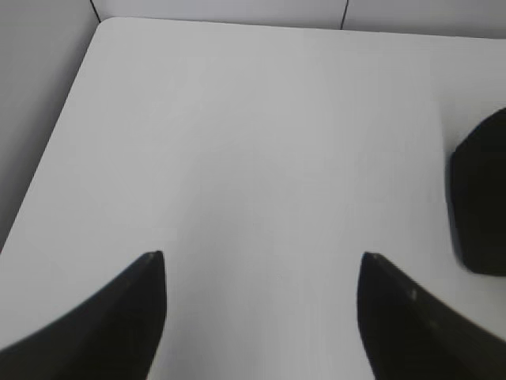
How far away along the pointing direction is the bag seen at 481,198 from the gripper fingertips? Answer in centimetres. 24.0
How far sideways must you move the gripper to be aligned with the bag seen at 481,198? Answer in centimetres. Positive means right. 21.3
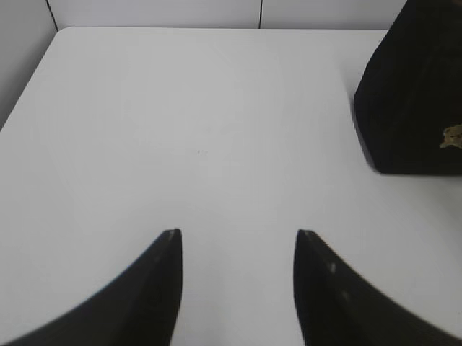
How far away along the pointing direction is the black bag seen at 411,93 from the gripper fingertips? Answer in centimetres. 27.4
How far sideways must you move the gripper to be aligned with the black bag seen at 411,93? Answer in centimetres. Positive means right. 18.3
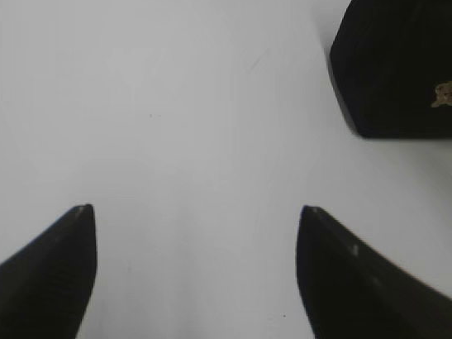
How far away along the pointing direction is the bag seen at 394,41 from the gripper fingertips? Answer in centimetres. 27.6
How far sideways must you move the gripper to be aligned with the bag seen at 394,41? Answer in centimetres. Count right as positive. 18.4
